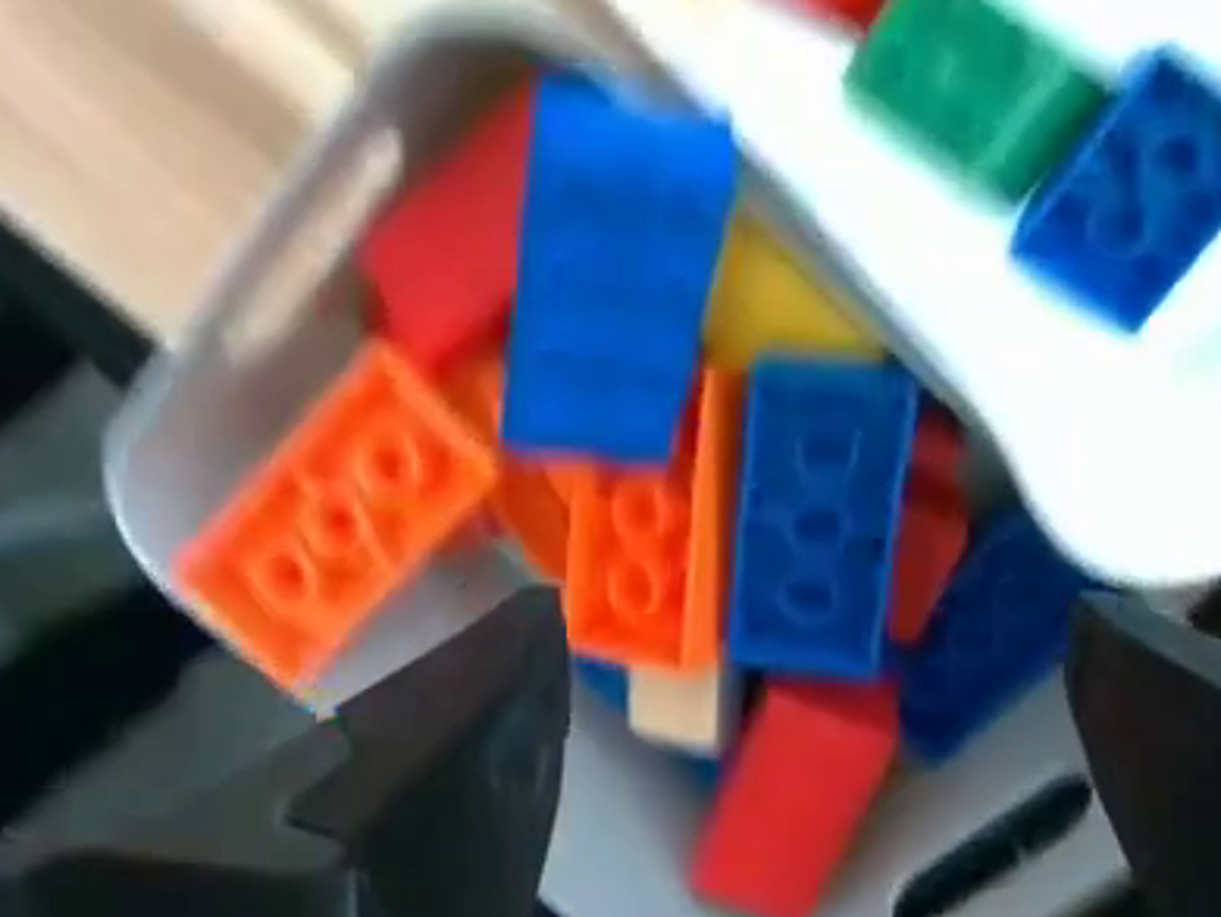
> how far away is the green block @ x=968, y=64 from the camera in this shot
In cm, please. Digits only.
20.4
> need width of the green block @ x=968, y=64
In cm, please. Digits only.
3.1
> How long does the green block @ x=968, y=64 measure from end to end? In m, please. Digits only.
0.047
